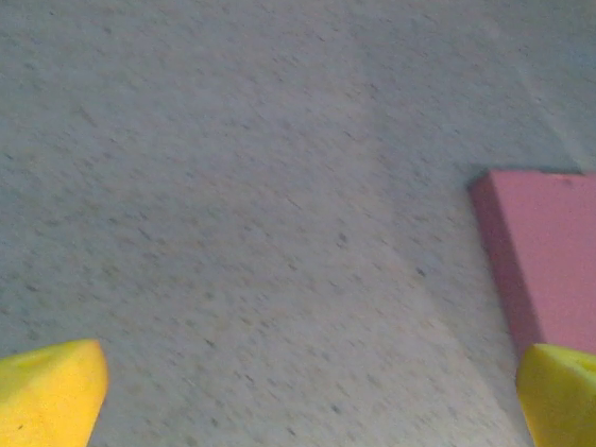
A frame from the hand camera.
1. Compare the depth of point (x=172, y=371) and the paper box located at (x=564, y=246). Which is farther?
paper box located at (x=564, y=246)
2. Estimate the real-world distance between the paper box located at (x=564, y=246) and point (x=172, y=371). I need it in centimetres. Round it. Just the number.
27
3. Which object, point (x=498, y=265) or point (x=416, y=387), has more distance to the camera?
point (x=498, y=265)
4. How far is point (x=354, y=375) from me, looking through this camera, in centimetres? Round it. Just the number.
24
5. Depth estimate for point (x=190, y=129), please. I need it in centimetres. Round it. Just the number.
29
